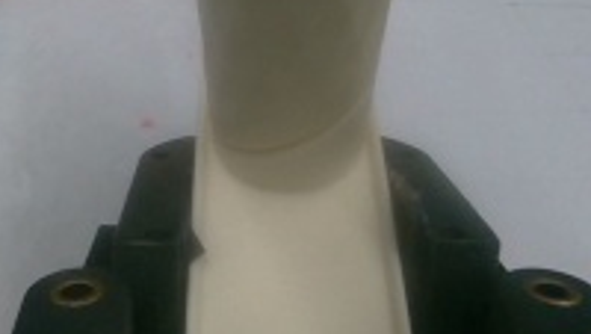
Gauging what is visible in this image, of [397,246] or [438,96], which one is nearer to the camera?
[397,246]

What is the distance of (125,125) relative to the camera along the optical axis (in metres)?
0.187

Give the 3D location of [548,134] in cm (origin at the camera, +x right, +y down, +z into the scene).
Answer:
(8.8, -1.1, 23.7)

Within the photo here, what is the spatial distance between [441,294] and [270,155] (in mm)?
32

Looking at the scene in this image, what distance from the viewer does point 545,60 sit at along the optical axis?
0.867 ft

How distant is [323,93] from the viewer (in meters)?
0.090

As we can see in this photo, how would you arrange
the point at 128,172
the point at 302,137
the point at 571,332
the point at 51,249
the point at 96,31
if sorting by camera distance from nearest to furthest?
the point at 571,332 < the point at 302,137 < the point at 51,249 < the point at 128,172 < the point at 96,31

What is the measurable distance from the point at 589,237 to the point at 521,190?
25mm

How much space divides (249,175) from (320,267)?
0.018m

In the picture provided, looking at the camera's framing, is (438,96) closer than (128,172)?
No

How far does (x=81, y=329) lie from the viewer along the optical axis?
0.064 meters

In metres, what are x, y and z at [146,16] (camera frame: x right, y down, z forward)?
(-0.052, -0.052, 0.218)

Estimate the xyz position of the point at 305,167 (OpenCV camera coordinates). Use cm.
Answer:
(0.1, 0.0, 9.5)

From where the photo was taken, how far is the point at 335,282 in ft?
0.271

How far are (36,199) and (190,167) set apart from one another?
0.280 ft

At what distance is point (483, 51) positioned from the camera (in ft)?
0.844

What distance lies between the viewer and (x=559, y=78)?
259mm

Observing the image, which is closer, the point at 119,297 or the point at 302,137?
the point at 119,297

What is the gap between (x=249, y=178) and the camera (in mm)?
93

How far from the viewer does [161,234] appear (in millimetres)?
80

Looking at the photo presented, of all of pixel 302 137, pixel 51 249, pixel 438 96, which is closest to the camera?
pixel 302 137

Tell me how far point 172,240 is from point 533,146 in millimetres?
181

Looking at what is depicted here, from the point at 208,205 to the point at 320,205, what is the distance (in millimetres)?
16
